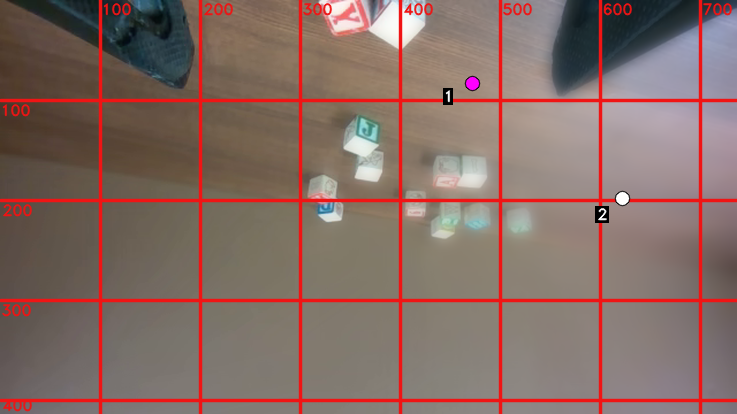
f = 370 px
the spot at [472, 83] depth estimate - 354 mm
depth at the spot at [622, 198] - 540 mm
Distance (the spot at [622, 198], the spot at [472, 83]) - 343 mm
